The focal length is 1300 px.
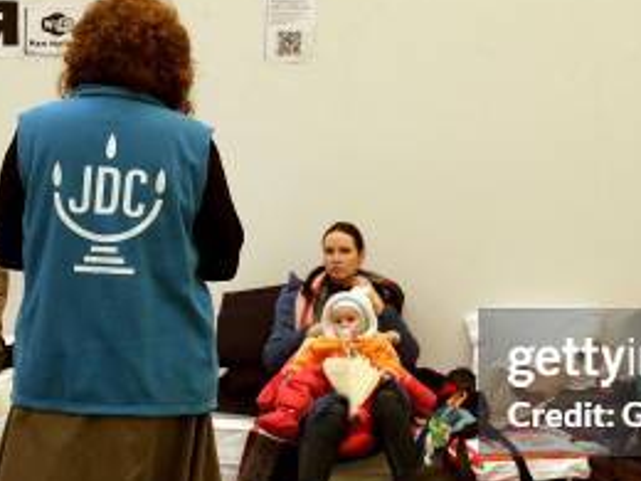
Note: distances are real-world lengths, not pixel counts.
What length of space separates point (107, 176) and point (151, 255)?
17cm

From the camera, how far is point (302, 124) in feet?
17.1

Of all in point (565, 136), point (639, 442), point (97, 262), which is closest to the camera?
point (97, 262)

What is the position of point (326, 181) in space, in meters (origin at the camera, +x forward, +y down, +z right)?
(5.22, -0.24, 0.03)

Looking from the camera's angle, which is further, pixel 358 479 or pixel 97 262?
pixel 358 479

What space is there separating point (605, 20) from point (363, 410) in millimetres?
1864

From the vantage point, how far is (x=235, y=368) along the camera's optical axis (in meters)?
4.90

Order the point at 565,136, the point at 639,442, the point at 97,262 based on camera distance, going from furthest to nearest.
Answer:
the point at 565,136 > the point at 639,442 > the point at 97,262

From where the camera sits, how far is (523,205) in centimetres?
512

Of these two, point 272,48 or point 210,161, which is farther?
point 272,48

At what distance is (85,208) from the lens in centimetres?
246

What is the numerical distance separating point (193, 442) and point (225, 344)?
92.9 inches

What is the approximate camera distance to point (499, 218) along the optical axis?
16.9 feet

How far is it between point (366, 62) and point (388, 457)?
1.69 metres

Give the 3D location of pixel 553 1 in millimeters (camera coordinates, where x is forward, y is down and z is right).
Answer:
(5024, -927, 903)

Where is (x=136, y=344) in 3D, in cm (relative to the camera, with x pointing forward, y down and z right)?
(248, 20, -35)

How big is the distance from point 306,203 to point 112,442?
281 cm

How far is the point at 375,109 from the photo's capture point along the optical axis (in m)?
5.16

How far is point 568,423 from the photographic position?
4.33 meters

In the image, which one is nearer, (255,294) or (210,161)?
(210,161)

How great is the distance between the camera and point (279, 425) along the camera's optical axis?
4282mm

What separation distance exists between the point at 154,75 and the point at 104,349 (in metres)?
0.54

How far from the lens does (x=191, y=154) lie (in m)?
2.53
